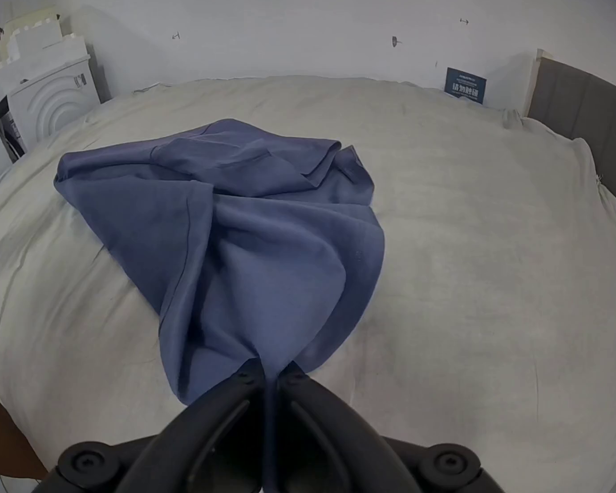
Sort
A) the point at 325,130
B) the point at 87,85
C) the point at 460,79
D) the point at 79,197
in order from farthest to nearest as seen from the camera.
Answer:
1. the point at 87,85
2. the point at 460,79
3. the point at 325,130
4. the point at 79,197

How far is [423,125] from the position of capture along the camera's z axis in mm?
422

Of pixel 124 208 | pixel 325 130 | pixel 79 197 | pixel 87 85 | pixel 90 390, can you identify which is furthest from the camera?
pixel 87 85

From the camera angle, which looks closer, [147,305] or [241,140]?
[147,305]

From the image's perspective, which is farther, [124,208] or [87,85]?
[87,85]

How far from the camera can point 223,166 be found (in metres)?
0.23

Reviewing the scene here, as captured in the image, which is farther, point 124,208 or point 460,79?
point 460,79

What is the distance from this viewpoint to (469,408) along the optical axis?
12.3 centimetres

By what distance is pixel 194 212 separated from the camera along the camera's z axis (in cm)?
17.4

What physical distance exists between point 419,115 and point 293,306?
0.52 metres

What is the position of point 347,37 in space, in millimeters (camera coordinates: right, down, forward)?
(183, -802, 758)

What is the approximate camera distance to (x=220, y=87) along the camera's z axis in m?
0.71

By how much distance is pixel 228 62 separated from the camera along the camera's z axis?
900mm

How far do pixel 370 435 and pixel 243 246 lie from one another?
0.13 meters

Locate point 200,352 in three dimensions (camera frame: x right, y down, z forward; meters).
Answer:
(-0.063, 0.064, 0.133)

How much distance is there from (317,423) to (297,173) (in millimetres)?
227

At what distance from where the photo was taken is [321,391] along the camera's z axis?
0.261 feet

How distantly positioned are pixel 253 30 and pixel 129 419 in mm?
1222

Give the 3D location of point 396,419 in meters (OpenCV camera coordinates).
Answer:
(0.056, 0.101, 0.123)

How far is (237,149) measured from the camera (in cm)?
25.2

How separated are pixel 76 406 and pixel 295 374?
169 mm

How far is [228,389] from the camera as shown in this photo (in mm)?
76

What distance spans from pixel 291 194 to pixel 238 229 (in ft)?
0.31
